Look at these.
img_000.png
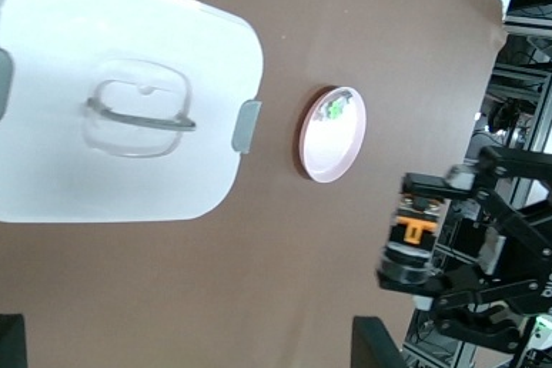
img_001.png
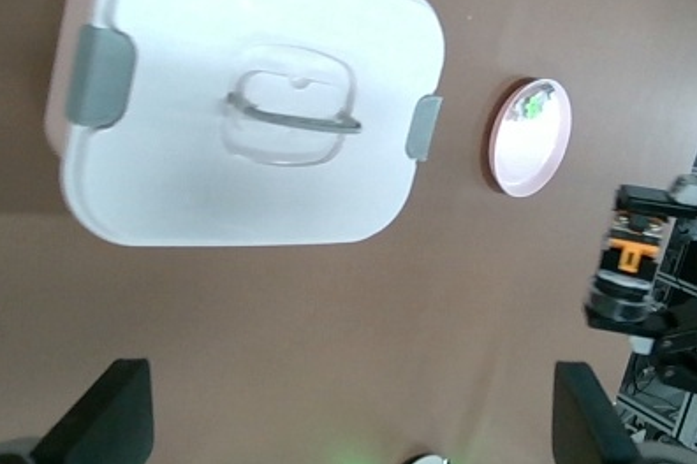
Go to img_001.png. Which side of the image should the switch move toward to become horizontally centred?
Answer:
left
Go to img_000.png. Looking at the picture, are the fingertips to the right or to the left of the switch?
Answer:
left
